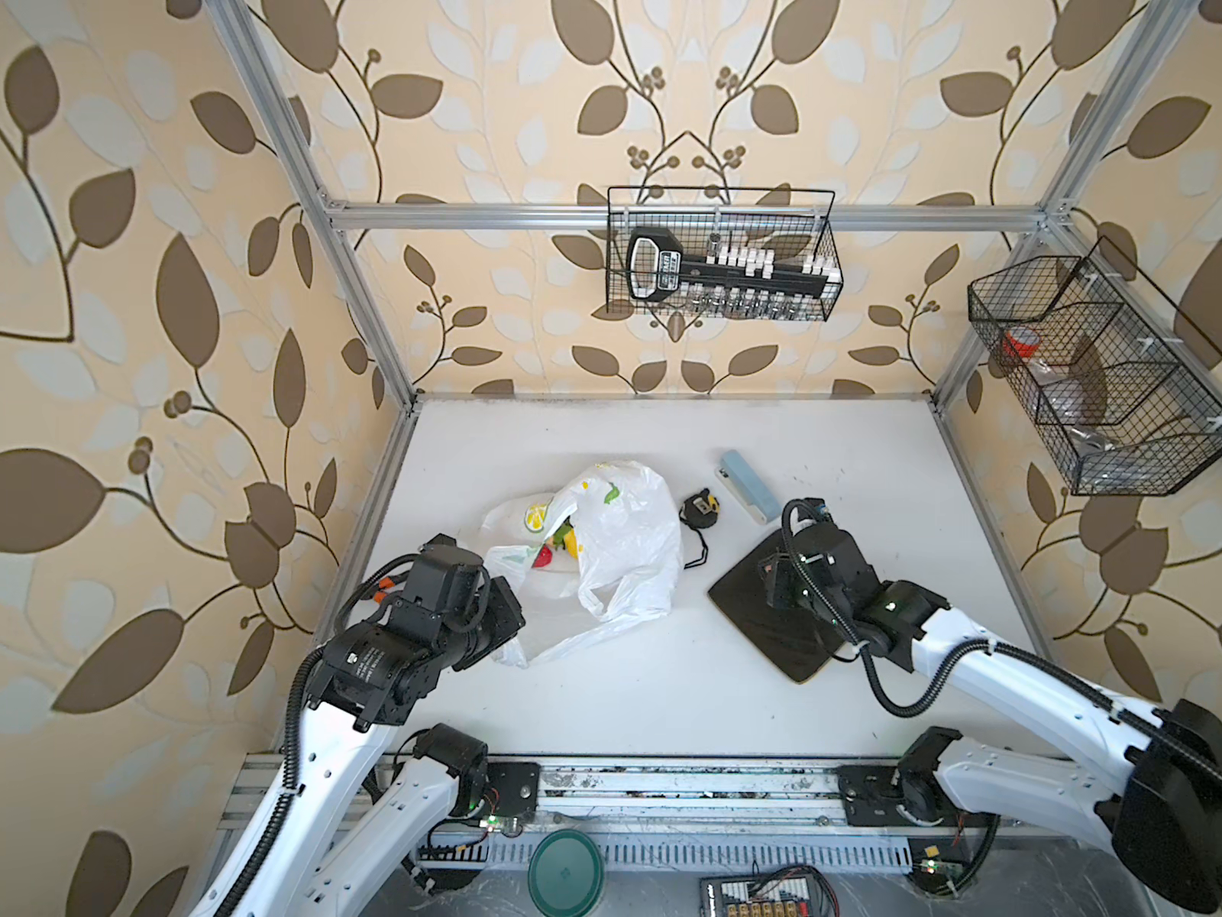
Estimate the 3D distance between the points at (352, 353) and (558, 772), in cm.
81.9
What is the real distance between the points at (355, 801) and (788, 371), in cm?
104.4
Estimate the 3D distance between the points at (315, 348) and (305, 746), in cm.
66.6
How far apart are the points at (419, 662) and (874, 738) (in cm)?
65.7
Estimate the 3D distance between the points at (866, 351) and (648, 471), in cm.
57.9
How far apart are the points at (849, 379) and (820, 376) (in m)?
0.071
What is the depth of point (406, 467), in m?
1.120
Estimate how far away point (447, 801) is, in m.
0.626
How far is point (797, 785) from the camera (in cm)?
76.4
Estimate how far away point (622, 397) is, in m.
1.244
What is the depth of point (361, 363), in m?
1.121
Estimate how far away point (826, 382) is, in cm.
123.2
